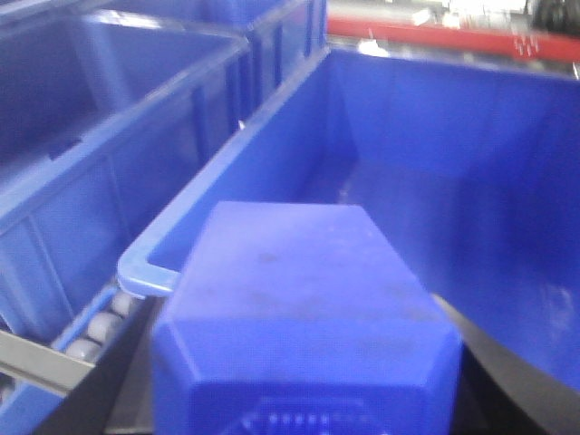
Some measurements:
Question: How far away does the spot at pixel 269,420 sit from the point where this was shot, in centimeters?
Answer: 6.1cm

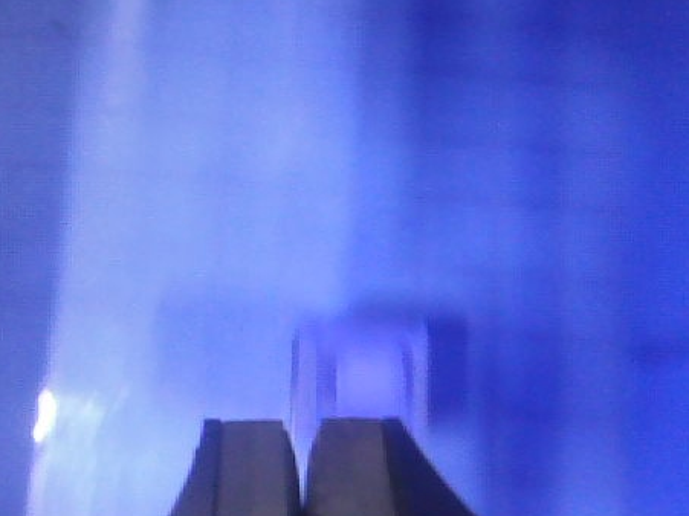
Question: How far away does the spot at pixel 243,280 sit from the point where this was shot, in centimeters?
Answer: 32.4cm

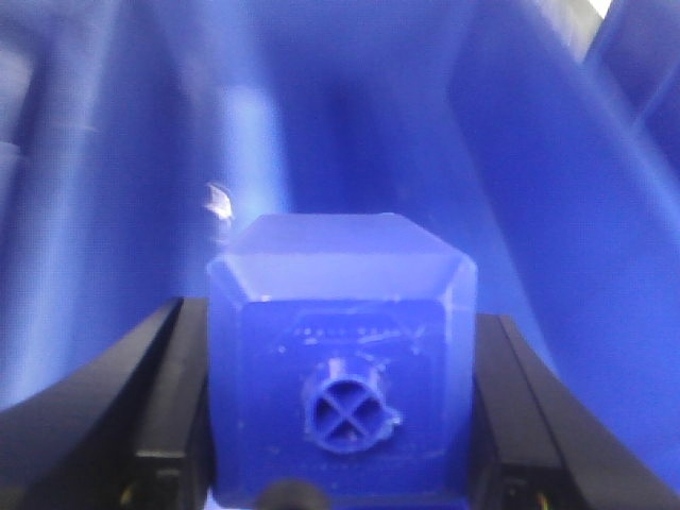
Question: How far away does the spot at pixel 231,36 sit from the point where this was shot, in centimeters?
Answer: 49.5cm

